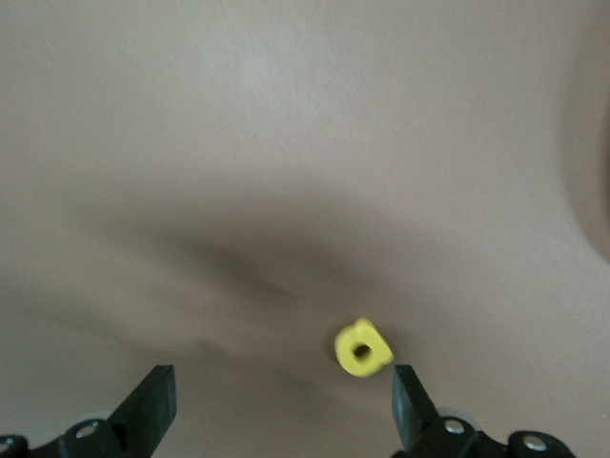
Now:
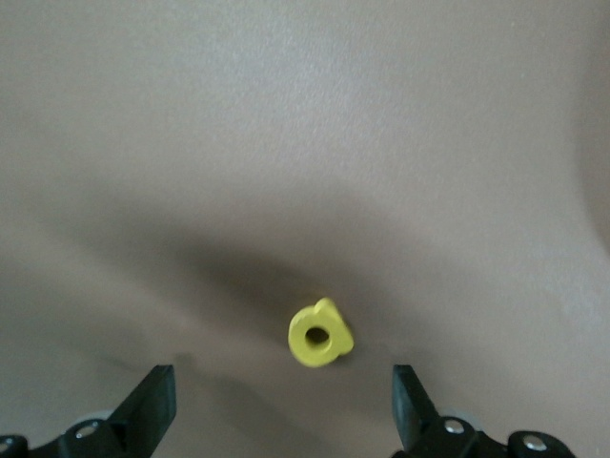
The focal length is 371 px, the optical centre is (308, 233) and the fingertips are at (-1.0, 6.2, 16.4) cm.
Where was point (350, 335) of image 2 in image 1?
[389, 345]
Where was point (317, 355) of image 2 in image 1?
[363, 366]
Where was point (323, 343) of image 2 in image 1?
[366, 356]
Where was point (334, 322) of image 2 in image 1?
[374, 337]
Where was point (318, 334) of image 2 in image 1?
[362, 349]
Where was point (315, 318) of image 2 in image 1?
[358, 336]
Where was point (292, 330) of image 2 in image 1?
[339, 348]
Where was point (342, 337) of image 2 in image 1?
[382, 349]
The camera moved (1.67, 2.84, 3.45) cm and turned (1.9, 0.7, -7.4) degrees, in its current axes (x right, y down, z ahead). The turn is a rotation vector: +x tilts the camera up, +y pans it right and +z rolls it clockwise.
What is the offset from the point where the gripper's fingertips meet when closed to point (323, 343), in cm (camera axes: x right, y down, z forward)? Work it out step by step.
Same point in image 1: (366, 356)
Lens distortion: small
Without the rotation = (366, 356) rotated by (-1.9, -0.7, 7.4) degrees = (345, 376)
Disparity in y = 376 − 343 = 33 px
Pixels from centre = 376 − 233 = 143 px
Depth = (focal length × move down − pixels from centre × move ahead) / disparity = (371 × 2.84 − 143 × 3.45) / 33 = (1053.64 − 493.35) / 33 = 560.29 / 33 = 17.0 cm
Right of the camera = (x − centre x) × depth / focal length = (323 − 308) × 17.0 / 371 = 0.7 cm
Down from the camera = (y − centre y) × depth / focal length = (343 − 233) × 17.0 / 371 = 5.0 cm
Offset = (right, down, depth) − fingertips = (0.7, 5.0, 17.0) − (-1.0, 6.2, 16.4) = (1.7, -1.2, 0.6) cm
Between the fingers? maybe
